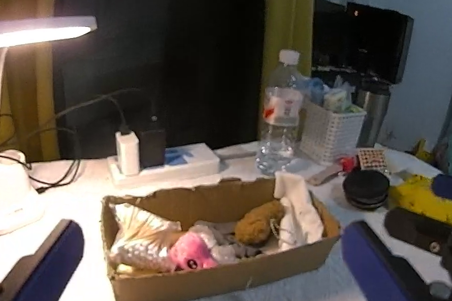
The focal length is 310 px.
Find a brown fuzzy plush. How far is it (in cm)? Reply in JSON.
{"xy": [259, 217], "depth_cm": 36.4}
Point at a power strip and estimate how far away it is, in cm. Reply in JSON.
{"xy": [170, 161], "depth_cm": 52.6}
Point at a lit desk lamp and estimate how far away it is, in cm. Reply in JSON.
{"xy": [7, 194], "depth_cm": 37.2}
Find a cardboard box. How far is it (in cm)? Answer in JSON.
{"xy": [228, 278], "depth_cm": 29.2}
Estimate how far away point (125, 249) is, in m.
0.276
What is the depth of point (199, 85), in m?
1.106
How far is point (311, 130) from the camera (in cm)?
62.6
